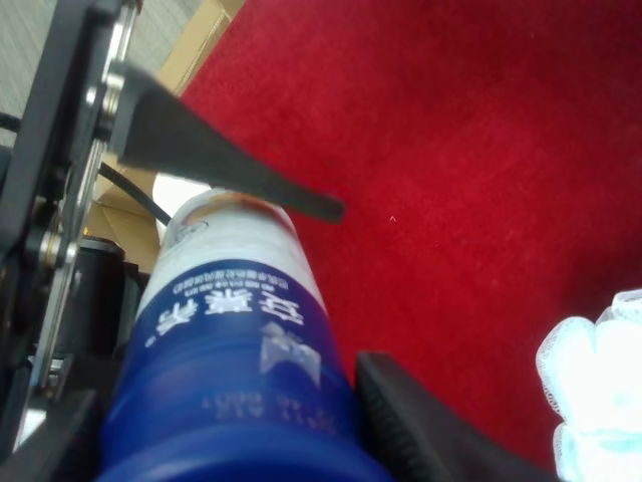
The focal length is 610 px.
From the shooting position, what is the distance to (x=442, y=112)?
0.477m

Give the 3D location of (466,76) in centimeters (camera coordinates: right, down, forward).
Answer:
(10.6, -13.4, 47.0)

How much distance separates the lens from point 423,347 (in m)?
0.458

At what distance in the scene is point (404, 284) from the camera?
1.554 ft

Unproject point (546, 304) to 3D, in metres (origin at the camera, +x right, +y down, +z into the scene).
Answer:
(0.145, 0.034, 0.411)

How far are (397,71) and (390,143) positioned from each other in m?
0.060

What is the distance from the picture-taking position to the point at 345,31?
54.7 cm

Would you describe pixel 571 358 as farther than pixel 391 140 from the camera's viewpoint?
No

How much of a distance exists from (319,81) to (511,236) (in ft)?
0.761

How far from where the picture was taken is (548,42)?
43.8 centimetres

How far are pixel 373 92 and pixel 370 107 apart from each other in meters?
0.013

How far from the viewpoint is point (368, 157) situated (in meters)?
0.511

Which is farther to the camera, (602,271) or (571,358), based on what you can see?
(602,271)

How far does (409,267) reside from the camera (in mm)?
474

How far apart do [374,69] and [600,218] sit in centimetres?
22.6

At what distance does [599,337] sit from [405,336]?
17.8 cm

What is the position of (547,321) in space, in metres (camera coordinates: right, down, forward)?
(0.145, 0.045, 0.408)

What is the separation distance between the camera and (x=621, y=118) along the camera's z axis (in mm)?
401

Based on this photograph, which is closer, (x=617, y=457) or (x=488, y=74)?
(x=617, y=457)

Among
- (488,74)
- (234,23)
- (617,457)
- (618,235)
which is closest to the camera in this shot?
(617,457)

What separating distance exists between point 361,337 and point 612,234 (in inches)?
7.74

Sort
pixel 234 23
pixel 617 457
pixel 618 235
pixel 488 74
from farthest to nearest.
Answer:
pixel 234 23 → pixel 488 74 → pixel 618 235 → pixel 617 457

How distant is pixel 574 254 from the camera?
1.328ft
